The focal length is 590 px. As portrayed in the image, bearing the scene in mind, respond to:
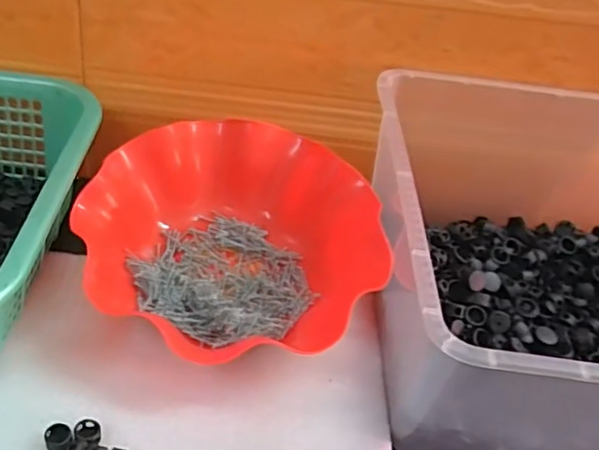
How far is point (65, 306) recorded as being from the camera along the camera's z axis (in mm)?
427

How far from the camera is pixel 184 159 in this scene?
50.7 cm

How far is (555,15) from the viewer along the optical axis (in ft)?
1.700

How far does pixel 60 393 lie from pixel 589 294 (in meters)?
0.445

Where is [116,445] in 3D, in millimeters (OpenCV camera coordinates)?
(-116, 141, 353)

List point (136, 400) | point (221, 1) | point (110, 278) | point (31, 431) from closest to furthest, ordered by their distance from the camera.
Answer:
1. point (31, 431)
2. point (136, 400)
3. point (110, 278)
4. point (221, 1)

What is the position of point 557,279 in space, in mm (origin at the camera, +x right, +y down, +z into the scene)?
(219, 51, 557)

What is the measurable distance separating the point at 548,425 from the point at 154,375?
0.249 meters

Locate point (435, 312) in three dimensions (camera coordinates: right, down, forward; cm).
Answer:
(6.7, 4.5, 31.1)

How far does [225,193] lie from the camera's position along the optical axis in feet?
1.678

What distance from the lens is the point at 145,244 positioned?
0.474 m

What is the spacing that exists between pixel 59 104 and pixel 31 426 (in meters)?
0.280

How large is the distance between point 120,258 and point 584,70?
16.09 inches

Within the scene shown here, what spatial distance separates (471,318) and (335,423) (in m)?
0.149

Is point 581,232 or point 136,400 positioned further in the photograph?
point 581,232

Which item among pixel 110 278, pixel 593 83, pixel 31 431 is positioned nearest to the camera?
pixel 31 431

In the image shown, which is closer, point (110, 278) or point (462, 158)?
point (110, 278)

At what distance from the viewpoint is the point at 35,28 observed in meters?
0.489

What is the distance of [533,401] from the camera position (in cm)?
33.2

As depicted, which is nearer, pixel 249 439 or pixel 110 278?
pixel 249 439

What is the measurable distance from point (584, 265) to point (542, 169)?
0.100 meters

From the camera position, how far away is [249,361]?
1.386ft

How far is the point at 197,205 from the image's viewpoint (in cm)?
50.5
